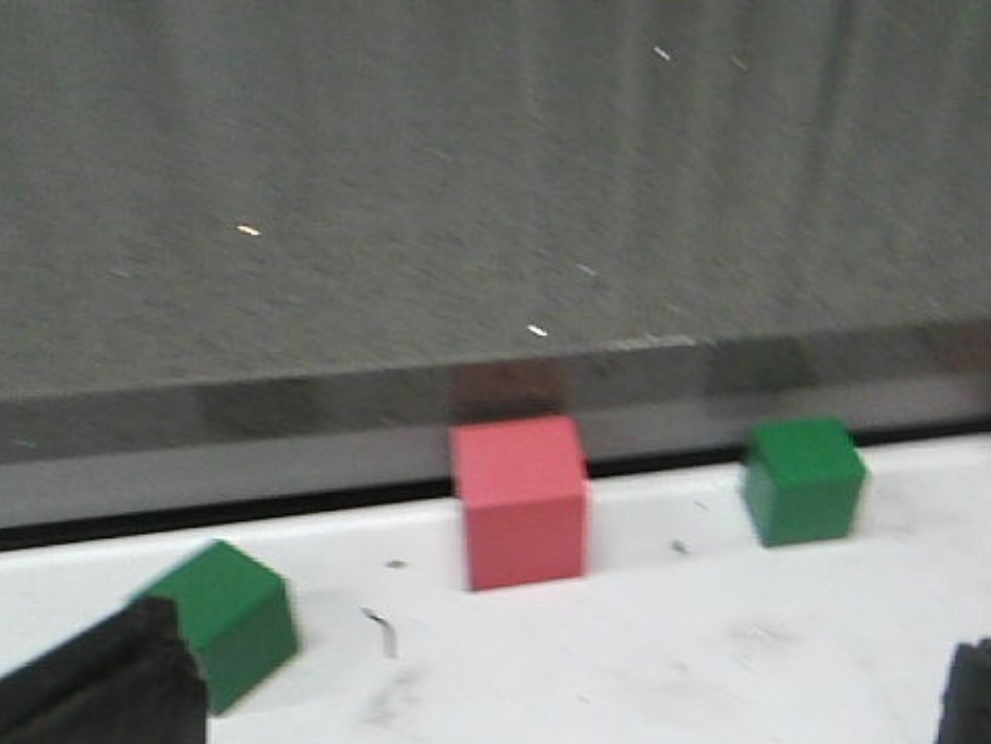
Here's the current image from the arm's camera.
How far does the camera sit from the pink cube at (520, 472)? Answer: About 490mm.
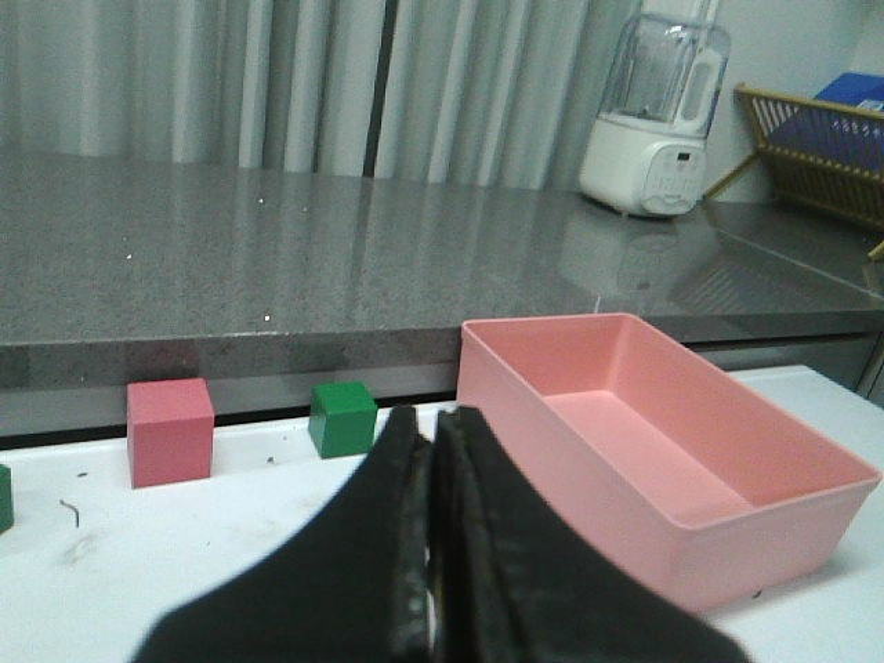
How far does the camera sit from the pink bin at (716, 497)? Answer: About 663mm.
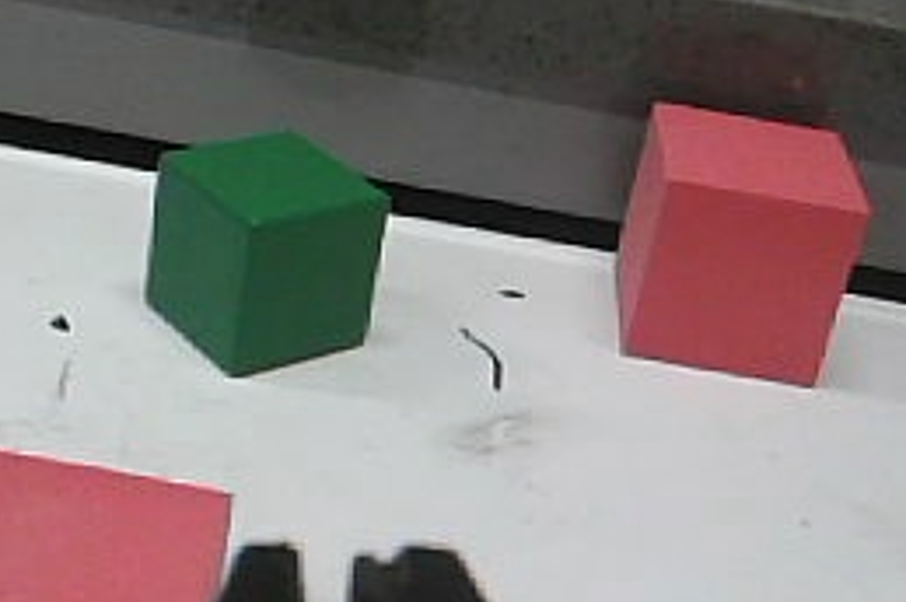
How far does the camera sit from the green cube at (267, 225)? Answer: About 456mm.
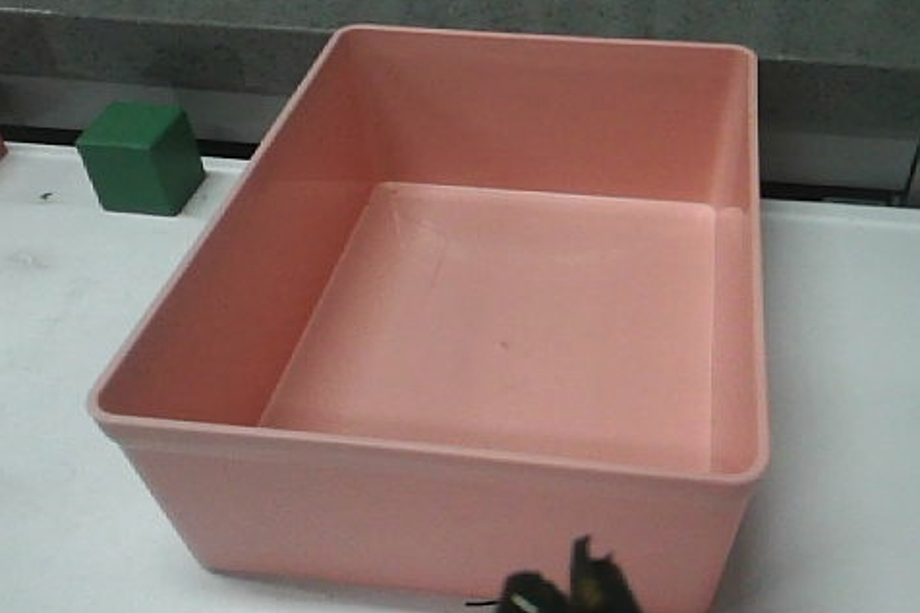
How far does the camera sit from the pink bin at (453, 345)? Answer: About 502mm.
